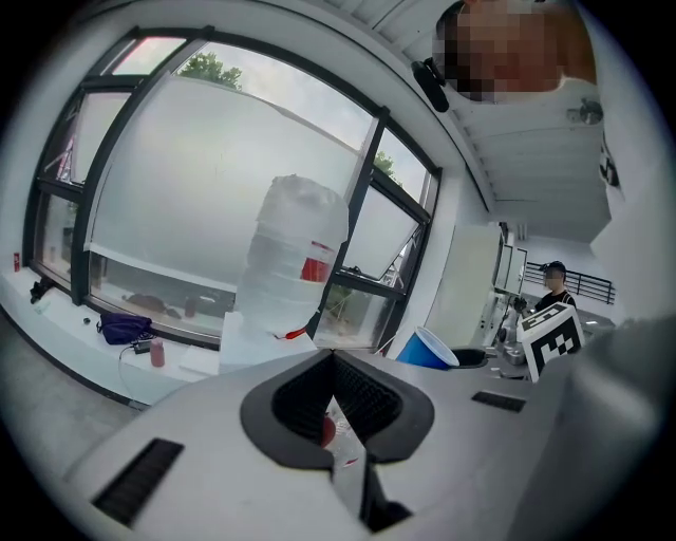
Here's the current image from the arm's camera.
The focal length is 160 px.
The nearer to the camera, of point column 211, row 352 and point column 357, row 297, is point column 211, row 352.
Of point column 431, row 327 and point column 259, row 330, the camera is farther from point column 431, row 327.
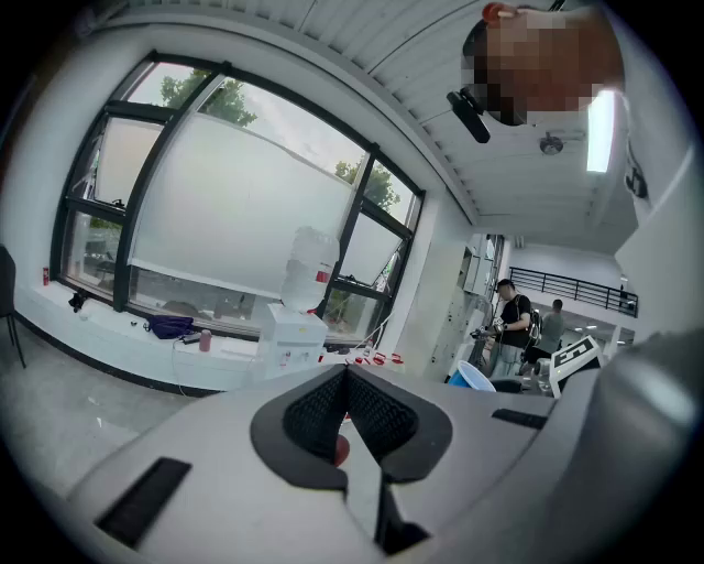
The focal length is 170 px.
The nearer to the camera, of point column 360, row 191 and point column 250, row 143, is point column 250, row 143.
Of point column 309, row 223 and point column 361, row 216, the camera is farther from point column 361, row 216.
